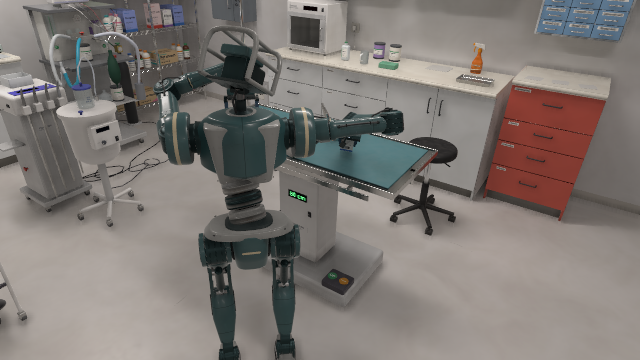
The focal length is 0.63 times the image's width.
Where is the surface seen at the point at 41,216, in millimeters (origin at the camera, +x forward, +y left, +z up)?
(2832, 1928, -253)

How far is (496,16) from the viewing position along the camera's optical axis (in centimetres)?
308.5

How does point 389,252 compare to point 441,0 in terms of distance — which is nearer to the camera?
point 389,252

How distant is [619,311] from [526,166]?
3.561 feet

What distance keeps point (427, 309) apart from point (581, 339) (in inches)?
29.66

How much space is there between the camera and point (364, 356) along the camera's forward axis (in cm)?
192.2

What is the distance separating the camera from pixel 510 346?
6.549 ft

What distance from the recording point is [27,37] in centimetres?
369.8

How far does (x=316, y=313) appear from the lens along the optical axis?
84.37 inches

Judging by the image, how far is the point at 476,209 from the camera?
3.073m

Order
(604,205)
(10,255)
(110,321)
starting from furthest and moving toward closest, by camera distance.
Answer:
1. (604,205)
2. (10,255)
3. (110,321)

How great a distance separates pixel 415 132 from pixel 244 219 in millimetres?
2118

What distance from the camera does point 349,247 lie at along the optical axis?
248.9 cm

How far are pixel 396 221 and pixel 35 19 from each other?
3.192 metres

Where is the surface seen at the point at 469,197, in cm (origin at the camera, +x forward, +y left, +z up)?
(322.0, -117.7, -13.8)

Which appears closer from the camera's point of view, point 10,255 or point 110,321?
point 110,321

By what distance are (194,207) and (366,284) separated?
1.404m

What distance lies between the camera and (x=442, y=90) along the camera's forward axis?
294.4 centimetres

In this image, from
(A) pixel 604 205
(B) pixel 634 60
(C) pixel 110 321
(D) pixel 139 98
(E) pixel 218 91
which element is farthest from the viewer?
(E) pixel 218 91

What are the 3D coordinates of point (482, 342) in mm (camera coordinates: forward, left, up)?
(2012, -799, -799)

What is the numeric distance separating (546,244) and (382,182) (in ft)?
5.338

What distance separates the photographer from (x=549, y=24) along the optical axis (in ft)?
8.992
